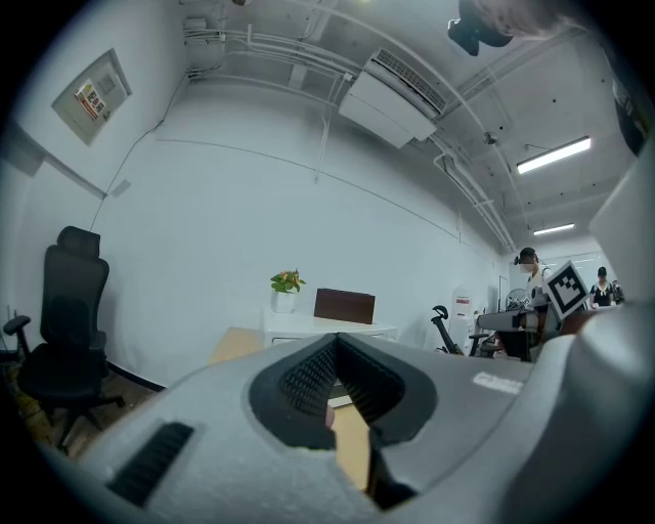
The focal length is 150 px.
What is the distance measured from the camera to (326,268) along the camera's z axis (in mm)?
1255

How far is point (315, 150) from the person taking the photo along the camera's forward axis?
1.332 m

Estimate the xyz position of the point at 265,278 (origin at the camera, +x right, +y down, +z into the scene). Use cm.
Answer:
(-48.0, 13.8, 105.9)

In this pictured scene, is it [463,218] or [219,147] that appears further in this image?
[463,218]

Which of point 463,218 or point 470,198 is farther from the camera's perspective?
point 463,218

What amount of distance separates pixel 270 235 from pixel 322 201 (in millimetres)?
546

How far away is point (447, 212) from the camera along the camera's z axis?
222.3 centimetres

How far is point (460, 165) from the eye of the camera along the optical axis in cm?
148.9

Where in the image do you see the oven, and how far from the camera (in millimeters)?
[319, 329], 382 millimeters

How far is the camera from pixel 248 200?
1055 millimetres

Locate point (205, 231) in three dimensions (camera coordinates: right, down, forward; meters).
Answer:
(-0.905, -0.200, 0.912)

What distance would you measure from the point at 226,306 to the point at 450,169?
2890 mm

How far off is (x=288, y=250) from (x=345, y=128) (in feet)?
5.381

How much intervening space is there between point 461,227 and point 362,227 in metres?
2.350

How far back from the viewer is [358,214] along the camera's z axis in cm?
144.1

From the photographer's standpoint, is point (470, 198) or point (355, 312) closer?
point (355, 312)

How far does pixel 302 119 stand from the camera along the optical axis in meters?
1.308

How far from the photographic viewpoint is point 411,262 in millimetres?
1674
